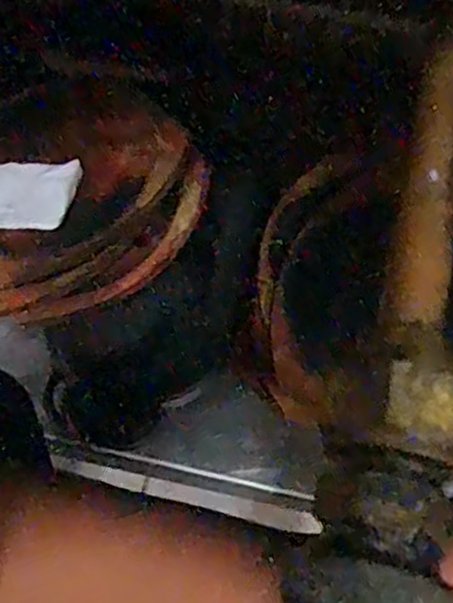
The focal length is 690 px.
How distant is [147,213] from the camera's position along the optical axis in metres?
0.594

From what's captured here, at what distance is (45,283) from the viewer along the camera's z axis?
579 mm

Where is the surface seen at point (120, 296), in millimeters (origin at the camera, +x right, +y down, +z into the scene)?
(-91, -5, 588)

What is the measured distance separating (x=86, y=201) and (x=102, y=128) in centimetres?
17.0

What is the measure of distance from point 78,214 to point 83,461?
0.250 meters

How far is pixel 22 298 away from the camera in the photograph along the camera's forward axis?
0.574 meters

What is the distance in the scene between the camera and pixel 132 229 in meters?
0.592

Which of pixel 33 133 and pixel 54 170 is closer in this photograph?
pixel 54 170

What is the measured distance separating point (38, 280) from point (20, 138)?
0.212 metres

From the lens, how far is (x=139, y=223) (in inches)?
23.36

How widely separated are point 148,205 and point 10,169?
144mm

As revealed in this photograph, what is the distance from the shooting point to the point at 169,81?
0.714 metres

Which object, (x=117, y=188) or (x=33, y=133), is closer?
(x=117, y=188)

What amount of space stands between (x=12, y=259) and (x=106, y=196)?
3.78 inches

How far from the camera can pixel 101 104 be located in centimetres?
71.9

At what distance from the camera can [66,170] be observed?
616mm

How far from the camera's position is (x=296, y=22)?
0.612 metres

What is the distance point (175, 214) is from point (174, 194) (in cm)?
1.7

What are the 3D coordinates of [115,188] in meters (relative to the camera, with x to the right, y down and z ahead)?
(-0.097, -0.099, 0.604)

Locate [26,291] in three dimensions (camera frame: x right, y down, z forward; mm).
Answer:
(-167, -8, 576)
